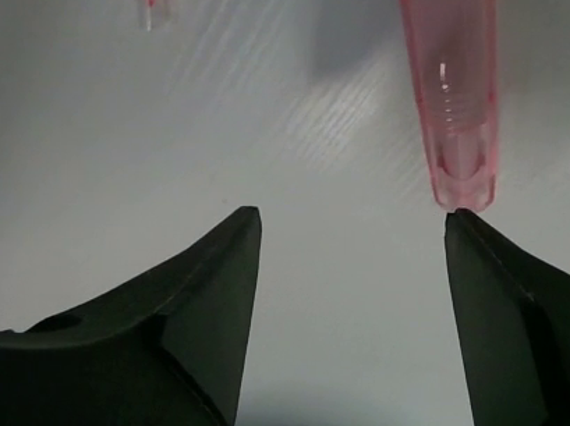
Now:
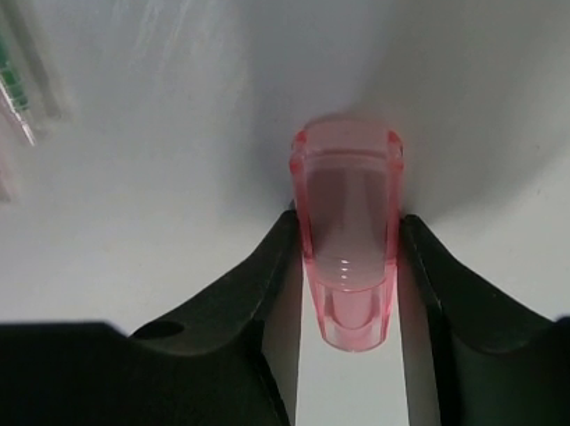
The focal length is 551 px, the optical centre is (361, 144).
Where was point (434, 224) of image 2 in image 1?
[523, 87]
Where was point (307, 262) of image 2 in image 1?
[413, 94]
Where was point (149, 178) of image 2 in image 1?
[295, 3]
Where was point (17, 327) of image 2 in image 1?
on the gripper
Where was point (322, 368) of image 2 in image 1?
[388, 251]
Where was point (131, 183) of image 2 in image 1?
[278, 6]
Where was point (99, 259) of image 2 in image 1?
[226, 87]
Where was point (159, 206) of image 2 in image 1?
[294, 34]
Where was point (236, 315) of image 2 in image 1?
on the gripper
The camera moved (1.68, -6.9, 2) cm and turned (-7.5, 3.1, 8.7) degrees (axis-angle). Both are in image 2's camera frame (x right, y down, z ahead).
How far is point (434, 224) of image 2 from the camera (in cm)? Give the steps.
In image 1: (523, 87)
Lens distortion: small
Corrected for the turn = (523, 87) rotated by (7.5, -3.1, -8.7) degrees = (479, -8)
Parallax in y = -8 - 224 = -232 px
Pixels from centre = -8 - 144 = -152 px
Depth = (focal length × move down - pixels from centre × move ahead) / parallax = (551 × (-6.9) - (-152) × 2) / (-232) = (-3801.9 - (-304)) / (-232) = -3497.9 / (-232) = 15.1 cm
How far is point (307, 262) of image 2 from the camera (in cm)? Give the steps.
In image 1: (413, 94)
Lens distortion: small
Corrected for the turn = (413, 94) rotated by (7.5, -3.1, -8.7) degrees = (370, 15)
Parallax in y = 15 - 262 = -247 px
Pixels from centre = 15 - 144 = -129 px
Depth = (focal length × move down - pixels from centre × move ahead) / parallax = (551 × (-6.9) - (-129) × 2) / (-247) = (-3801.9 - (-258)) / (-247) = -3543.9 / (-247) = 14.3 cm
